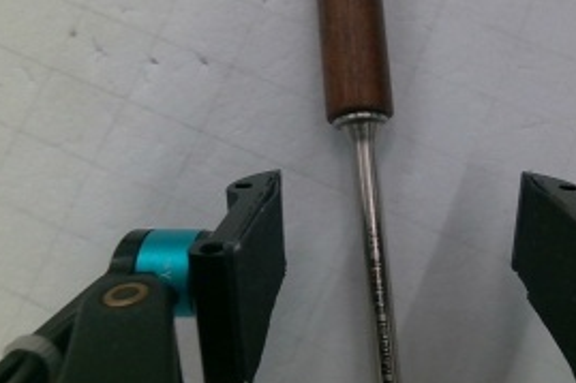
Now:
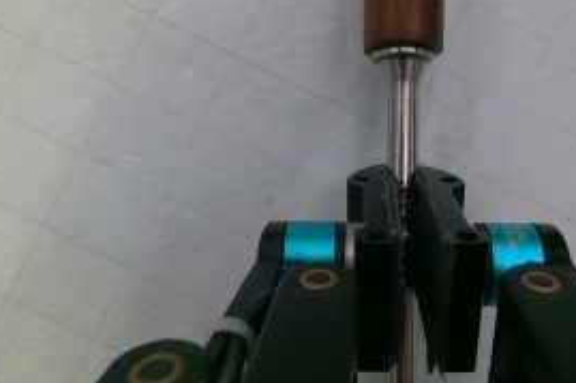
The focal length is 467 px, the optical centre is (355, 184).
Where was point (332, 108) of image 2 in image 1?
[293, 174]
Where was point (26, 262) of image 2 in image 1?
[9, 334]
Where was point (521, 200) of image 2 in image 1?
[477, 252]
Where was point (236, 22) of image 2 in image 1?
[202, 101]
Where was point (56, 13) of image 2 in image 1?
[41, 103]
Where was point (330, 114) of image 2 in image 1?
[291, 180]
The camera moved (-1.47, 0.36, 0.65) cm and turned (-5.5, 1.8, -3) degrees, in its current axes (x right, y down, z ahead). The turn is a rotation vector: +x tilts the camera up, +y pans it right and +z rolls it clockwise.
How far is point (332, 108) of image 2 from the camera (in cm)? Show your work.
Match in image 1: (293, 174)
Lens distortion: small
Without the rotation = (293, 174) rotated by (5.5, -1.8, 3) degrees = (279, 125)
Parallax in x = 279 - 332 = -53 px
Pixels from centre = 279 - 355 = -76 px
Depth = (focal length × move right - pixels from centre × move ahead) / parallax = (467 × (-1.47) - (-76) × 0.65) / (-53) = (-686.49 - (-49.4)) / (-53) = -637.09 / (-53) = 12.0 cm
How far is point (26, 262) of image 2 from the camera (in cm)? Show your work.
Match in image 1: (9, 334)
Lens distortion: small
Without the rotation = (9, 334) rotated by (5.5, -1.8, 3) degrees = (-12, 270)
Parallax in x = -12 - 26 = -38 px
Pixels from centre = -12 - 355 = -367 px
Depth = (focal length × move right - pixels from centre × move ahead) / parallax = (467 × (-1.47) - (-367) × 0.65) / (-38) = (-686.49 - (-238.55)) / (-38) = -447.94 / (-38) = 11.8 cm
